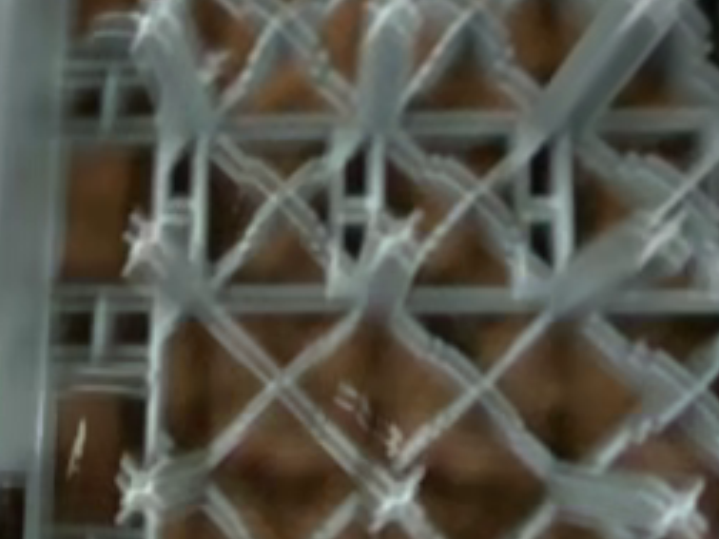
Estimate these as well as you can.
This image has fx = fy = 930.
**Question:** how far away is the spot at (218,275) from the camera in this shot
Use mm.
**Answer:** approx. 270 millimeters

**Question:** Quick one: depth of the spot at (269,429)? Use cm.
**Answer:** approx. 27.7 centimeters

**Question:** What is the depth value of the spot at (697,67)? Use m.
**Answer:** approx. 0.283 meters

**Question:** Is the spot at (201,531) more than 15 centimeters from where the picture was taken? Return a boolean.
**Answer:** true

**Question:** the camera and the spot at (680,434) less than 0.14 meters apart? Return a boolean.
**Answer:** false

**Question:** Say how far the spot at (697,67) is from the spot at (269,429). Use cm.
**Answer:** approx. 15.9 centimeters

